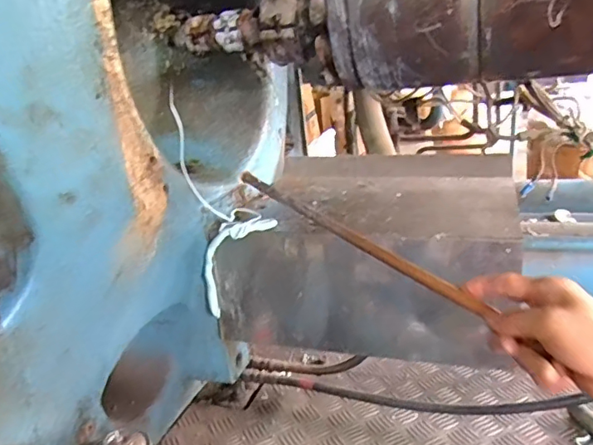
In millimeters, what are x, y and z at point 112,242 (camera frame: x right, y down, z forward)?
(-184, 20, 528)

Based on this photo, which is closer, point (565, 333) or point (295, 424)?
point (565, 333)

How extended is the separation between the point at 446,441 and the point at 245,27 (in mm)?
642

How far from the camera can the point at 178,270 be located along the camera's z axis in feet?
2.108

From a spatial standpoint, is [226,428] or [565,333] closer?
[565,333]

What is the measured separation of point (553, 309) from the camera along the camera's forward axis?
0.338 metres

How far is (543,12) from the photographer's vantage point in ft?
1.570

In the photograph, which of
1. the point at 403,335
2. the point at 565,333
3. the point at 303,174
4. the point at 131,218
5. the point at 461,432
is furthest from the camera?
the point at 403,335

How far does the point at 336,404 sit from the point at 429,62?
58.0cm

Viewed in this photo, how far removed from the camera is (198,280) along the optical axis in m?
0.673

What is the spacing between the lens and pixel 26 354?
19.26 inches

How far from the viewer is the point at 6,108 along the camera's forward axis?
0.414 metres

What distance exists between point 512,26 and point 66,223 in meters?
0.455

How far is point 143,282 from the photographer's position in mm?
593

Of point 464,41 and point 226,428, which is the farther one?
point 226,428

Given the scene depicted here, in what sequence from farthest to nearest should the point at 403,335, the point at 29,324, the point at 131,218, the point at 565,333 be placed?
the point at 403,335, the point at 131,218, the point at 29,324, the point at 565,333

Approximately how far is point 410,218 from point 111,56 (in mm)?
380

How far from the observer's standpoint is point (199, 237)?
2.126 feet

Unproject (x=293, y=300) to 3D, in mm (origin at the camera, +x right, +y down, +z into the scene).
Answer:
(-6, 147, 986)

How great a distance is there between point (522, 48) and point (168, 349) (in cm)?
56.7

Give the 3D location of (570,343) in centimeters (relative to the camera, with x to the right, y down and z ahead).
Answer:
(17.0, 7.5, 32.7)

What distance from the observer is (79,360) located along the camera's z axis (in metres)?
0.552

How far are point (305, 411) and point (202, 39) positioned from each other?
59.7cm
